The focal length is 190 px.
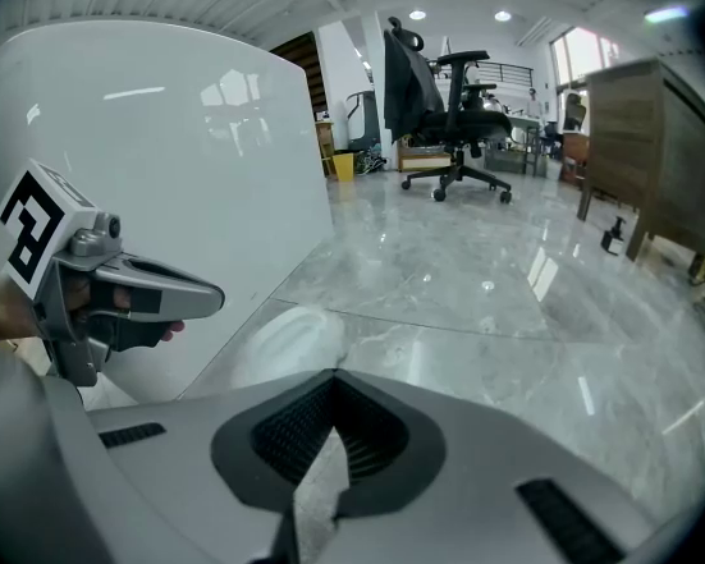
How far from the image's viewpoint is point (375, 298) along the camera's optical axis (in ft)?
1.243

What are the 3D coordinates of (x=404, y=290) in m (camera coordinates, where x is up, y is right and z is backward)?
(-0.018, 0.106, -0.387)

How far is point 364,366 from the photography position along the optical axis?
262 millimetres

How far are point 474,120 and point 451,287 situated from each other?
89.1cm

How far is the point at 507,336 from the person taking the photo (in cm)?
26.6

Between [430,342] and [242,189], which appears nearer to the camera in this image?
[430,342]

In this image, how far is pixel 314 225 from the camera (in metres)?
0.580

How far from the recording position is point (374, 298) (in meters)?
0.379

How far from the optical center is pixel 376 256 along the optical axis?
0.514 m

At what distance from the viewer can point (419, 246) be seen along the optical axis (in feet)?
1.761

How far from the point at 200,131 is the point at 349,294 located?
1.326ft

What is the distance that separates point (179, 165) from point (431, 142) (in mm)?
1250

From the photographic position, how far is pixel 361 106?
8.497ft

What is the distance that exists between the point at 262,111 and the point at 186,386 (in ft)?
1.836

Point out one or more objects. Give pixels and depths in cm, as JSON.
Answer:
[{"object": "black office chair", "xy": [472, 123], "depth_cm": 68.2}]

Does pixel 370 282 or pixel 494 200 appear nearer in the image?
pixel 370 282

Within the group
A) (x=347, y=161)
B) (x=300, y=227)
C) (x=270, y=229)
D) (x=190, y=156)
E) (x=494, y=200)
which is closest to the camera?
(x=190, y=156)

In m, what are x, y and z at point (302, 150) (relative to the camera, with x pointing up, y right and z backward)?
(0.373, -0.134, -0.470)
